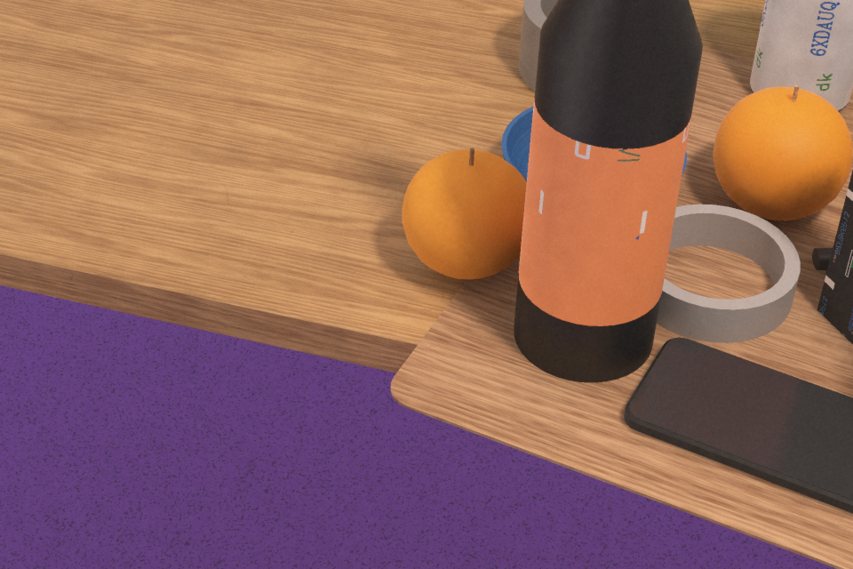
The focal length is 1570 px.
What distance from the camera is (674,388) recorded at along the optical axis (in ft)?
2.672

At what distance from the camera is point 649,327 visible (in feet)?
2.698

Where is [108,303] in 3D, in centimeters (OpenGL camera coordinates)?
(-18.2, -1.1, -89.9)

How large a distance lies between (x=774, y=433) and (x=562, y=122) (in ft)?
0.643

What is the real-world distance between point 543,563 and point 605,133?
1.185m

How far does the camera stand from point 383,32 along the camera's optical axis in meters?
1.094

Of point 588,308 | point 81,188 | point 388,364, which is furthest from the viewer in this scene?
point 81,188

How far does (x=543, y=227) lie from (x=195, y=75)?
1.171 feet

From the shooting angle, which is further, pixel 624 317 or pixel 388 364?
pixel 388 364

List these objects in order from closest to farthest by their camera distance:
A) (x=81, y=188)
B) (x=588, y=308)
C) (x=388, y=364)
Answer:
(x=588, y=308) < (x=388, y=364) < (x=81, y=188)

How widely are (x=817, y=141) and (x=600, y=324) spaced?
19.0 centimetres

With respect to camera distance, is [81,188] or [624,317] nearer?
[624,317]

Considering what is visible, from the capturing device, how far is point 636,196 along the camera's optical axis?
75.1cm

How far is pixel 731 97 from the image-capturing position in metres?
1.041

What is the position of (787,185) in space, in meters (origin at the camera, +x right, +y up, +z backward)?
(0.206, 0.056, -0.895)

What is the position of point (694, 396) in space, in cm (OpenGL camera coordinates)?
(13.8, -5.7, -81.0)

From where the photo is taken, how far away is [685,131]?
748 millimetres

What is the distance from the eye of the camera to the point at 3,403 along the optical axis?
79.36 inches

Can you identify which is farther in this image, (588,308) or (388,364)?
(388,364)

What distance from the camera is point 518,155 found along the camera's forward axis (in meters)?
0.952

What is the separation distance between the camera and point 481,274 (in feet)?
2.841

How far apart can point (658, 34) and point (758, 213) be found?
0.246 meters

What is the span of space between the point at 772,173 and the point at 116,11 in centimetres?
48.2
